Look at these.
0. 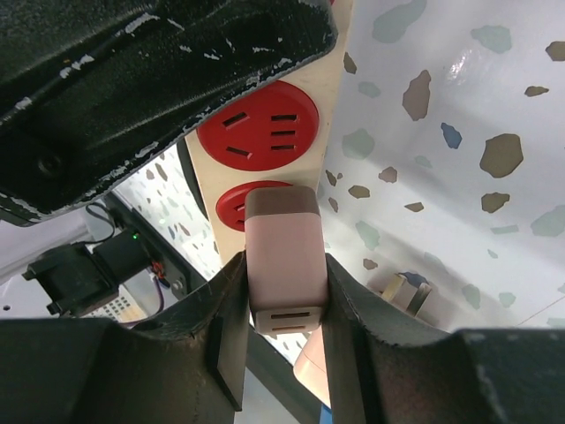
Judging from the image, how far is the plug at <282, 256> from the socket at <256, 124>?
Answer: Approx. 4.3 cm.
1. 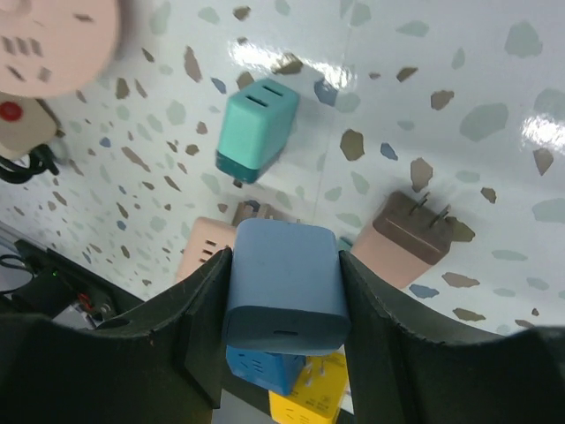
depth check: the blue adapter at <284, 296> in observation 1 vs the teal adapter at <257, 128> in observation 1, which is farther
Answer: The teal adapter.
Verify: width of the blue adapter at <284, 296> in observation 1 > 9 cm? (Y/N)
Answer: N.
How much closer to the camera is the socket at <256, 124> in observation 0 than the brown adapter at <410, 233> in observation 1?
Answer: 8.2 cm.
